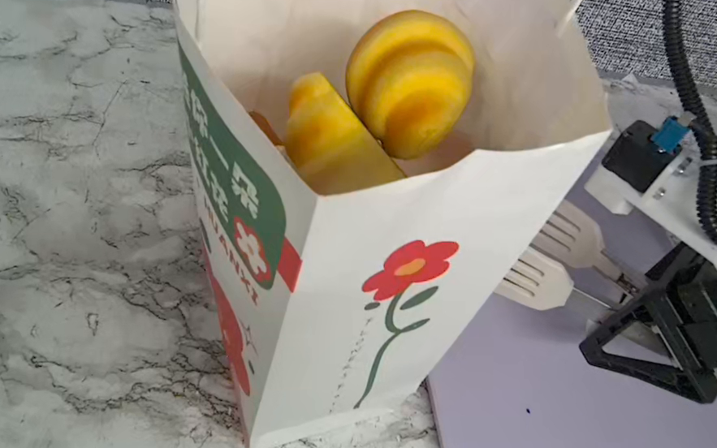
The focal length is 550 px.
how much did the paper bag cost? i can't tell the bag's price from a photo.
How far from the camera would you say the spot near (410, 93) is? Around 24.4 centimetres.
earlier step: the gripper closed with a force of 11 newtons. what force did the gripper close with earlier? it closed with a force of 11 newtons.
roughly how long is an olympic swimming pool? 50 metres
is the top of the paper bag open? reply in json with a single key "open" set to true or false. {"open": true}
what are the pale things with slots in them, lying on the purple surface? they look like slotted spatulas or turners.
